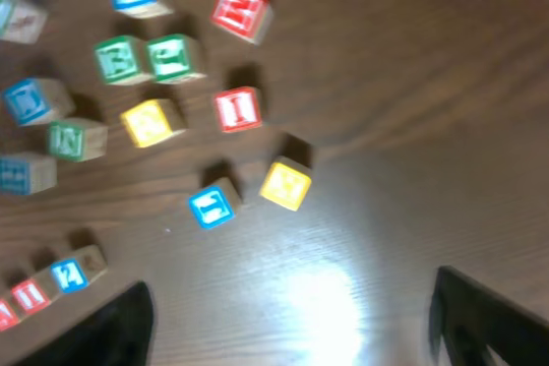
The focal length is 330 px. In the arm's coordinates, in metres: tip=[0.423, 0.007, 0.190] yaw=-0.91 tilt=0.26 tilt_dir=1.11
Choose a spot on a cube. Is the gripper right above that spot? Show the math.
Cube: pixel (288, 182)
Spot straight below the gripper: (309, 184)
Error right in the picture ≈ -0.017 m
Error up in the picture ≈ 0.001 m
Picture right, in the arm's axes = (cos(yaw), sin(yaw)) = (cos(-0.91), sin(-0.91)) = (0.614, -0.790)
Picture up, in the arm's axes = (-sin(yaw), cos(yaw)) = (0.790, 0.614)
Move = error right · picture right + error up · picture up = -0.017 · (0.614, -0.790) + 0.001 · (0.790, 0.614) = (-0.010, 0.014) m
Target = tip + move = (0.423, 0.007) + (-0.010, 0.014) = (0.413, 0.021) m
Length of the move = √((-0.010)² + 0.014²) = 0.017 m
Lined up (within 0.02 m)? 0.017 < 0.02, so yes
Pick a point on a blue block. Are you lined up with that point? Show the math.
Blue block: pixel (208, 203)
Spot straight below the gripper: (309, 184)
Error right in the picture ≈ -0.082 m
Error up in the picture ≈ -0.020 m
Picture right, in the arm's axes = (cos(yaw), sin(yaw)) = (cos(-0.91), sin(-0.91)) = (0.614, -0.790)
Picture up, in the arm's axes = (-sin(yaw), cos(yaw)) = (0.790, 0.614)
Move = error right · picture right + error up · picture up = -0.082 · (0.614, -0.790) + (-0.020) · (0.790, 0.614) = (-0.066, 0.053) m
Target = tip + move = (0.423, 0.007) + (-0.066, 0.053) = (0.357, 0.060) m
Length of the move = √((-0.066)² + 0.053²) = 0.085 m
Lined up (within 0.02 m)? 0.085 ≥ 0.02, so no
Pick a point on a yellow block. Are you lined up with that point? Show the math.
Yellow block: pixel (142, 118)
Spot straight below the gripper: (309, 184)
Error right in the picture ≈ -0.133 m
Error up in the picture ≈ 0.050 m
Picture right, in the arm's axes = (cos(yaw), sin(yaw)) = (cos(-0.91), sin(-0.91)) = (0.614, -0.790)
Picture up, in the arm's axes = (-sin(yaw), cos(yaw)) = (0.790, 0.614)
Move = error right · picture right + error up · picture up = -0.133 · (0.614, -0.790) + 0.050 · (0.790, 0.614) = (-0.042, 0.136) m
Target = tip + move = (0.423, 0.007) + (-0.042, 0.136) = (0.381, 0.143) m
Length of the move = √((-0.042)² + 0.136²) = 0.142 m
Lined up (within 0.02 m)? 0.142 ≥ 0.02, so no
